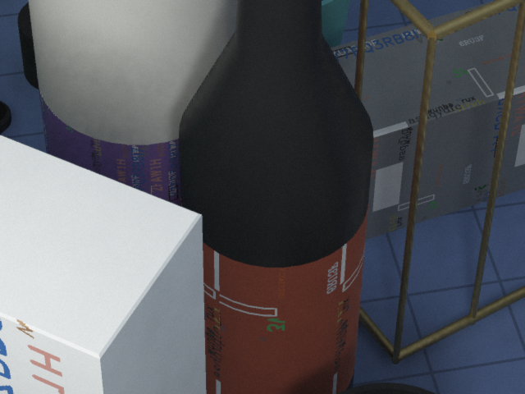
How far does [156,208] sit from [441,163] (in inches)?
14.13

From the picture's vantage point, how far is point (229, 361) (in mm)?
737

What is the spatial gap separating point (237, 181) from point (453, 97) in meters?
0.22

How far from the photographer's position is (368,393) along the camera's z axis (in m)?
0.70

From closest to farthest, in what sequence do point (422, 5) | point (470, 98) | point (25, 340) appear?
1. point (25, 340)
2. point (470, 98)
3. point (422, 5)

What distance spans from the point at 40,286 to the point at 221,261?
0.611ft

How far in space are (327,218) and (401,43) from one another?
0.737 feet

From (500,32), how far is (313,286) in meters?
0.24

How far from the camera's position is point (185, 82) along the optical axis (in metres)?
0.70

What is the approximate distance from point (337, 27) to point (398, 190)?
92 millimetres

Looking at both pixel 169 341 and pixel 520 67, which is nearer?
pixel 169 341

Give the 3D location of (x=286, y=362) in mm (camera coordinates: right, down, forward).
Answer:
(10, 69, 730)

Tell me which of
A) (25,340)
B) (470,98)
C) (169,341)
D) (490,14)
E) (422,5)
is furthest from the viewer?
(422,5)

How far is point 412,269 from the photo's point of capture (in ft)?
2.88

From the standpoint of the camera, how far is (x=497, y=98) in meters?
0.85

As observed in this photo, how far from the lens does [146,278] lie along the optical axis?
1.681 feet

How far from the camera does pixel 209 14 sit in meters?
0.68

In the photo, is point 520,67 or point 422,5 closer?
point 520,67

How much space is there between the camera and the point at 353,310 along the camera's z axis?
73.7 cm

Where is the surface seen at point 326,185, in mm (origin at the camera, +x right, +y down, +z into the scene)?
(24, -4, 658)

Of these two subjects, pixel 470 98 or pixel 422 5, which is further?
pixel 422 5

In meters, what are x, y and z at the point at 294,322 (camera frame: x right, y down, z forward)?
(0.013, 0.051, 0.711)

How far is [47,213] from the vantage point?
1.735 ft
